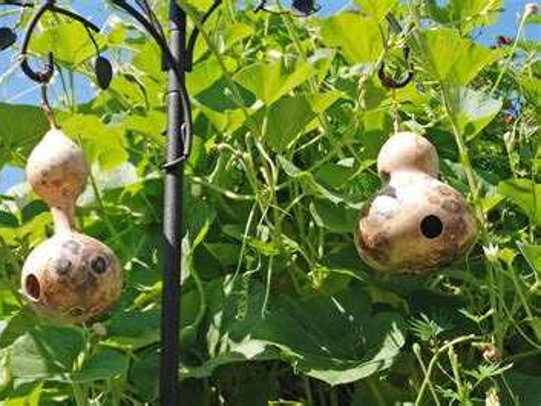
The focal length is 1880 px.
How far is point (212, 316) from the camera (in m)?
3.174
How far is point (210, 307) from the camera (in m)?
3.193
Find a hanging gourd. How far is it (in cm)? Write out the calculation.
Position in the image: (68, 253)
Opposite edges: (43, 85), (77, 320)
Apparent size = sqrt((77 - 43)^2 + (320 - 85)^2) = 237 px
Actual size ≈ 34.8 cm
Depth = focal length * actual size / apparent size = 1880 * 34.8 / 237 = 276.1 cm
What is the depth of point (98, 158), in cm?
330.5
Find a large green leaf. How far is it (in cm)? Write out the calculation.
Position in the image: (334, 336)
Opposite edges: (256, 328), (403, 343)
Apparent size = sqrt((403 - 256)^2 + (343 - 328)^2) = 148 px
Actual size ≈ 24.1 cm
Depth = focal length * actual size / apparent size = 1880 * 24.1 / 148 = 306.1 cm
